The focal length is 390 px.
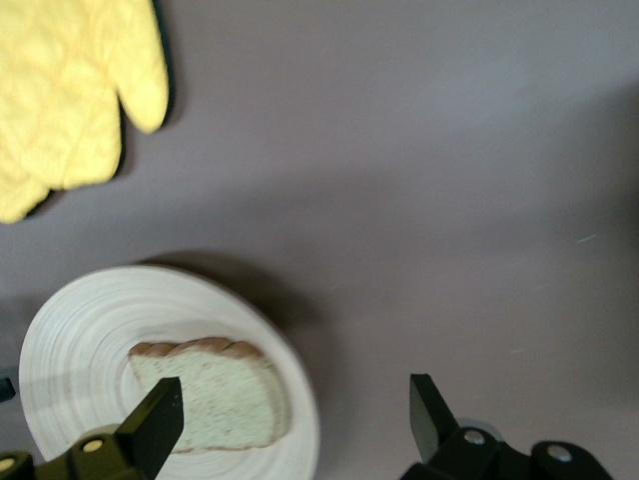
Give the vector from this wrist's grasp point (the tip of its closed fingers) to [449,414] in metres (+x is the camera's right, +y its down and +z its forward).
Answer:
(0.050, -0.006, -0.045)

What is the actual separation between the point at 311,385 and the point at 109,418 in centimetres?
21.6

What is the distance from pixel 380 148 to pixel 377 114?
27 millimetres

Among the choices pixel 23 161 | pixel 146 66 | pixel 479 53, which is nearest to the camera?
pixel 479 53

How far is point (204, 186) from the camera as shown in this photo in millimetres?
348

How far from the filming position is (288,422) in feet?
1.15

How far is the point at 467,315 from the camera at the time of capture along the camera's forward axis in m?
0.34

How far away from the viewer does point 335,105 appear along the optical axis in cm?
31.3

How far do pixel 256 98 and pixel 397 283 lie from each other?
0.654ft

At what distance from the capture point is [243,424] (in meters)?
0.35

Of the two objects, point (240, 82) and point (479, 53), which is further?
point (240, 82)

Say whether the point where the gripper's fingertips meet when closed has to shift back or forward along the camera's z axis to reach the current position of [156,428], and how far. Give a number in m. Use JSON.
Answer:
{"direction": "back", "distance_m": 0.039}

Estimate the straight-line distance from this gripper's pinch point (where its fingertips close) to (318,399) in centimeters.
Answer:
24.3

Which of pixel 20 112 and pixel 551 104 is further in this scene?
pixel 20 112

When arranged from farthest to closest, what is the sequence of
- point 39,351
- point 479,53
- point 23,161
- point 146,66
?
1. point 39,351
2. point 23,161
3. point 146,66
4. point 479,53

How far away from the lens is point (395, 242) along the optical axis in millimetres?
333

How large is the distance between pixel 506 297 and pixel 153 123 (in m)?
0.34

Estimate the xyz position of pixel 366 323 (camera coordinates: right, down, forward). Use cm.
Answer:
(4.1, 7.5, 35.6)

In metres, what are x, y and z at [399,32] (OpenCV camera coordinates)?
(0.060, -0.160, 0.293)

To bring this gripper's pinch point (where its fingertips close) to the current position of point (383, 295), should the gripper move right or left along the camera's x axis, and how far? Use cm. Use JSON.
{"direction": "right", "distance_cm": 6.6}

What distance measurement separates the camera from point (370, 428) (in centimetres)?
38.3

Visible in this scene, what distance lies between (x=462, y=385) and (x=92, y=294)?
350mm

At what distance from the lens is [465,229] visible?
32.1cm

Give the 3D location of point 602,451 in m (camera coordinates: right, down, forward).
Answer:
(0.256, 0.192, 0.350)

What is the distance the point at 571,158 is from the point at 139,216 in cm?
37.5

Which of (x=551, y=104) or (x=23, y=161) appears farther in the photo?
(x=23, y=161)

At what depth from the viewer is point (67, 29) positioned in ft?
1.03
